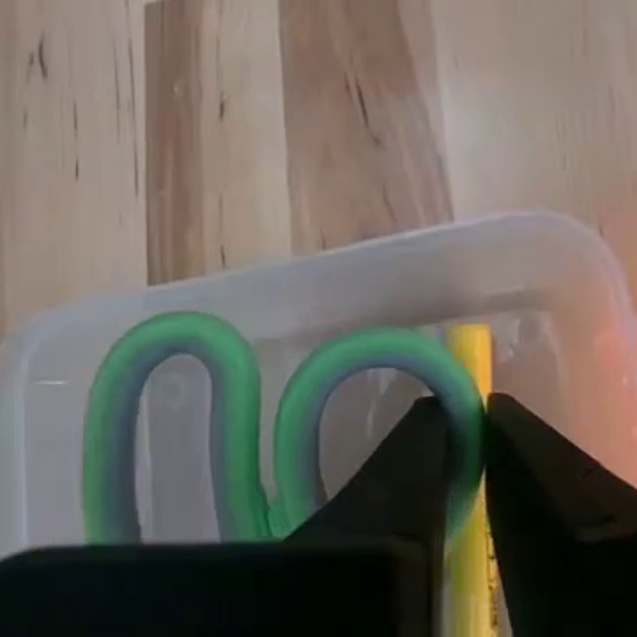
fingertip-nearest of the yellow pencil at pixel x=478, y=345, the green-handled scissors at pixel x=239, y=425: the yellow pencil
